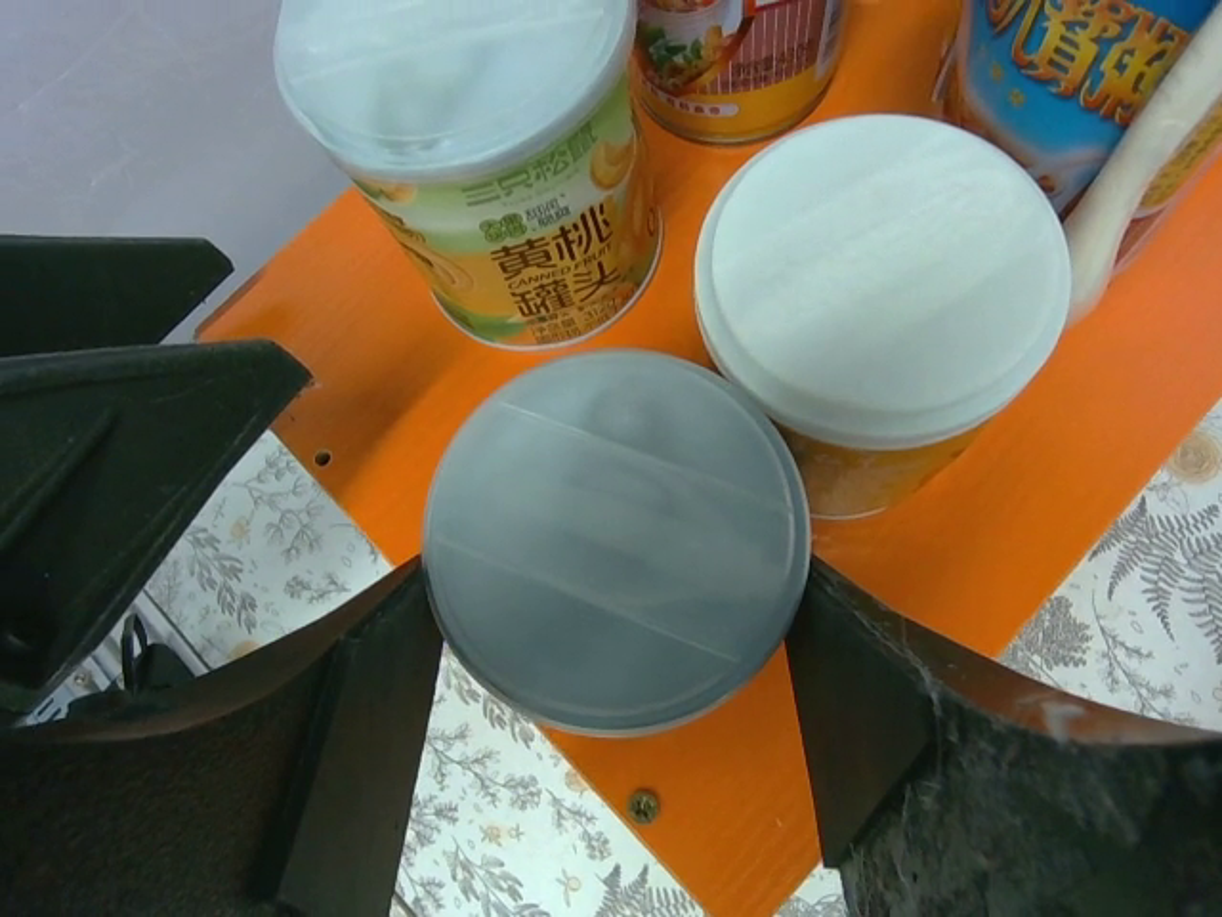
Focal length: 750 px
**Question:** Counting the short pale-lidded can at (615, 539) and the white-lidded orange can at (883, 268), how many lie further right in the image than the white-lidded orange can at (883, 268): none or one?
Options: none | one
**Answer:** none

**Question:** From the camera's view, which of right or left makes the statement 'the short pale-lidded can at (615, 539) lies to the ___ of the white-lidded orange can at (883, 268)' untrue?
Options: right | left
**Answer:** right

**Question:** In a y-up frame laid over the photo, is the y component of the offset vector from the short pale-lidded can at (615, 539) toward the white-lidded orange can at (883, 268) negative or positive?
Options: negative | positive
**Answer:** positive

